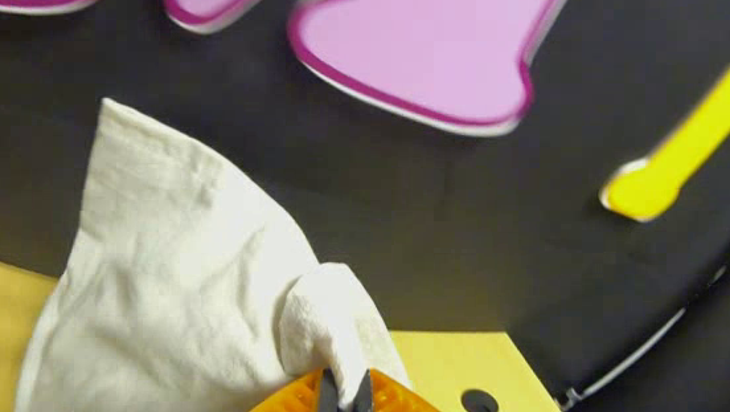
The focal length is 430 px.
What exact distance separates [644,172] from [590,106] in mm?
129

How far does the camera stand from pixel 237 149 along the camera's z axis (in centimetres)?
23.4

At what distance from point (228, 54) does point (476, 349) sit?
1.621 ft

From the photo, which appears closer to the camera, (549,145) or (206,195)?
(206,195)

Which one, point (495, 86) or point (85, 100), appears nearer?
point (85, 100)

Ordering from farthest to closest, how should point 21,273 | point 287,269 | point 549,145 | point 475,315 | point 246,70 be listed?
1. point 475,315
2. point 21,273
3. point 549,145
4. point 246,70
5. point 287,269

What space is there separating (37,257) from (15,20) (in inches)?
9.75

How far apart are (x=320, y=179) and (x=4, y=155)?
0.22m

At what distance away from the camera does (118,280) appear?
0.653ft

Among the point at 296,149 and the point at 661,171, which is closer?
the point at 296,149

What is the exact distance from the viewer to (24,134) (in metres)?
0.19

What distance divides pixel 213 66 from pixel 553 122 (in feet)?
0.71

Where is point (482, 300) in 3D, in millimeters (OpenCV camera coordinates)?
(127, 116, 436)

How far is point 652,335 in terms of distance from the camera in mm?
584

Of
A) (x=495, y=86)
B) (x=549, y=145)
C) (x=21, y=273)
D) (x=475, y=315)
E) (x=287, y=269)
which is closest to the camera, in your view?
(x=287, y=269)

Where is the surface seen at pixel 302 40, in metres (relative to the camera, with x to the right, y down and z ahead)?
(-0.030, -0.091, 0.189)

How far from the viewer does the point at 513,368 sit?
0.51m

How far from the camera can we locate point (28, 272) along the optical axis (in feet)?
1.07

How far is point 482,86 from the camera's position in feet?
0.75

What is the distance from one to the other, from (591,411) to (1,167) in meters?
0.91

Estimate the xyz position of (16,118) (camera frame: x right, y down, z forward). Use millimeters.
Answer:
(-207, -56, 184)

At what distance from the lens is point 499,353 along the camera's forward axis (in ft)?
1.72

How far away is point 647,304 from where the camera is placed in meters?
0.56
